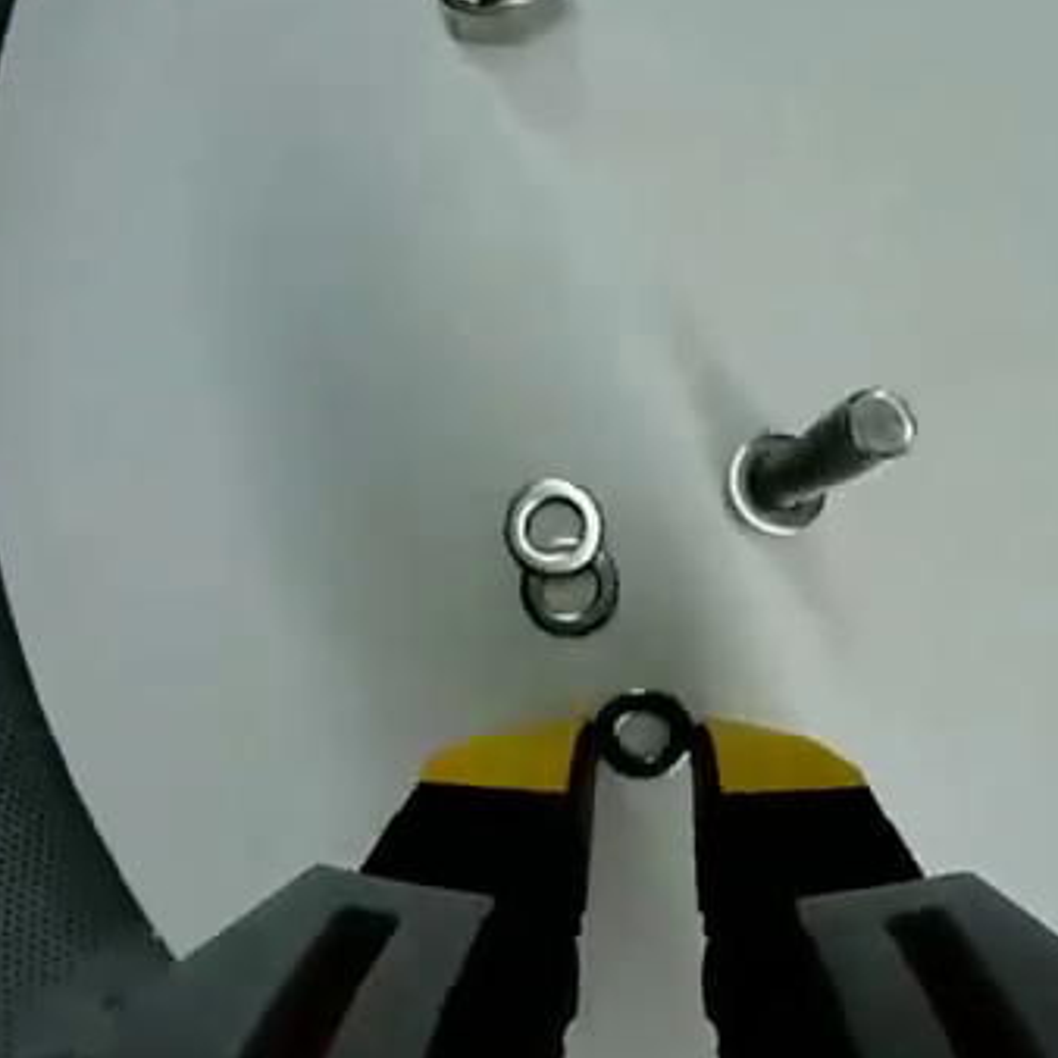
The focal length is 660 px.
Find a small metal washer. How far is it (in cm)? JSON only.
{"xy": [546, 561], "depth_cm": 12.6}
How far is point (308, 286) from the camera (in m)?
0.14
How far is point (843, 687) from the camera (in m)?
0.12
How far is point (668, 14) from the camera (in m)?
0.15
